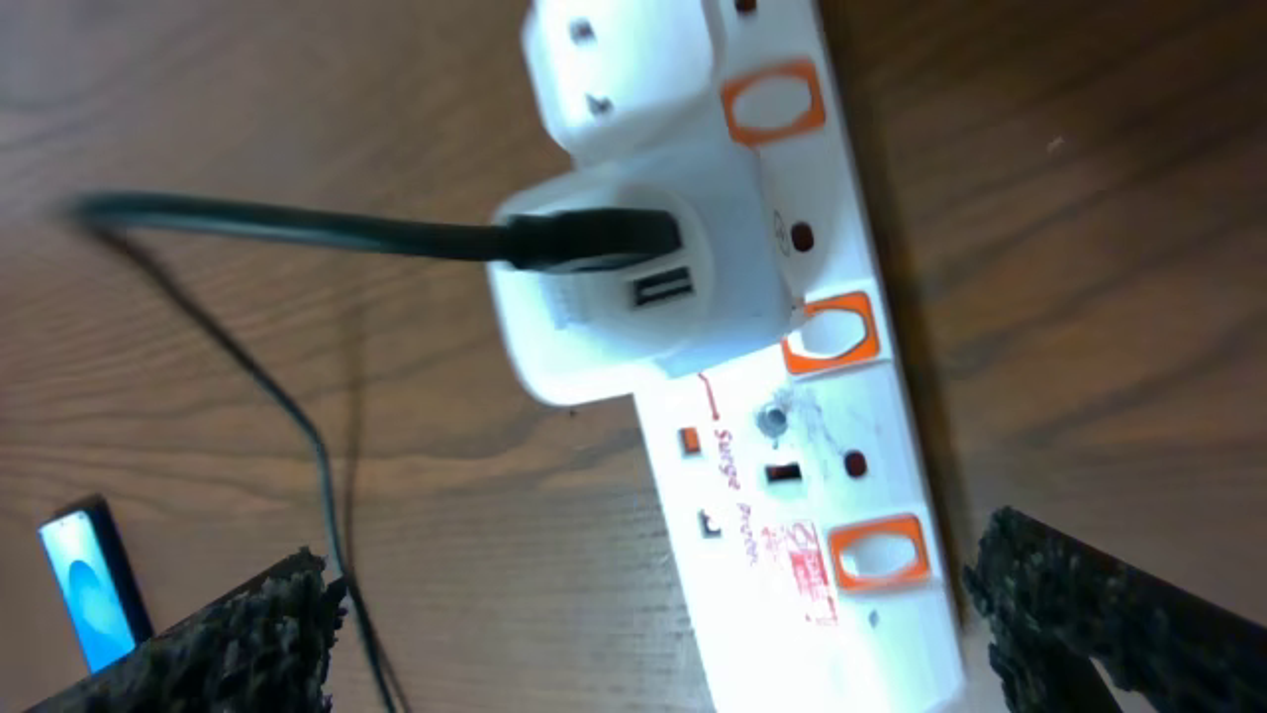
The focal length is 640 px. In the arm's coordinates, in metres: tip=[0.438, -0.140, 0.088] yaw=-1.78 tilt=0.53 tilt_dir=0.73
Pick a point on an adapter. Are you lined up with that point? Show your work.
Adapter: pixel (626, 327)
Where the gripper would land: (752, 462)
Offset right in the picture ≈ -0.018 m
Offset up in the picture ≈ 0.035 m
Picture right, in the arm's axes = (cos(yaw), sin(yaw)) = (cos(-1.78), sin(-1.78)) = (-0.208, -0.978)
Picture up, in the arm's axes = (-sin(yaw), cos(yaw)) = (0.978, -0.208)
Move = offset right · picture right + offset up · picture up = -0.018 · (-0.208, -0.978) + 0.035 · (0.978, -0.208) = (0.038, 0.010) m
Goal = tip + move = (0.438, -0.140) + (0.038, 0.010) = (0.476, -0.130) m
Length of the move = √(0.038² + 0.010²) = 0.039 m
Lined up (within 0.02 m)? 0.039 ≥ 0.02, so no
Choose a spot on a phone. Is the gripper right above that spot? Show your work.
Phone: pixel (82, 535)
Where the gripper would land: (752, 462)
Offset right in the picture ≈ -0.396 m
Offset up in the picture ≈ -0.107 m
Picture right, in the arm's axes = (cos(yaw), sin(yaw)) = (cos(-1.78), sin(-1.78)) = (-0.208, -0.978)
Picture up, in the arm's axes = (-sin(yaw), cos(yaw)) = (0.978, -0.208)
Move = offset right · picture right + offset up · picture up = -0.396 · (-0.208, -0.978) + (-0.107) · (0.978, -0.208) = (-0.022, 0.410) m
Goal = tip + move = (0.438, -0.140) + (-0.022, 0.410) = (0.416, 0.270) m
Length of the move = √((-0.022)² + 0.410²) = 0.411 m
Lined up (within 0.02 m)? 0.411 ≥ 0.02, so no
